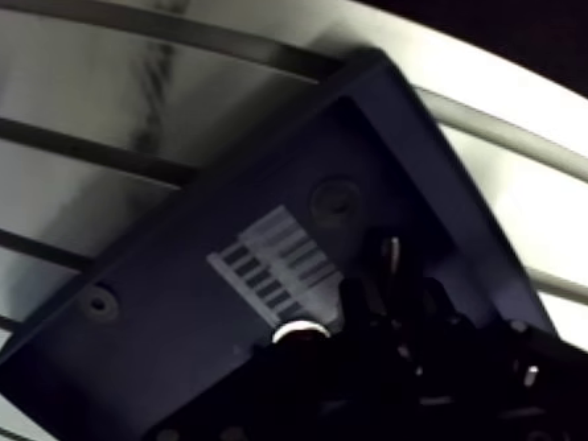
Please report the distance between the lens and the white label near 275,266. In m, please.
0.182 m
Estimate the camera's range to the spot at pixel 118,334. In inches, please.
7.9 in
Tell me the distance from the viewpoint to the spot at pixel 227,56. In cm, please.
15.5 cm
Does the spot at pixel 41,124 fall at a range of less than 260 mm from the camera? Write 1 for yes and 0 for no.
1
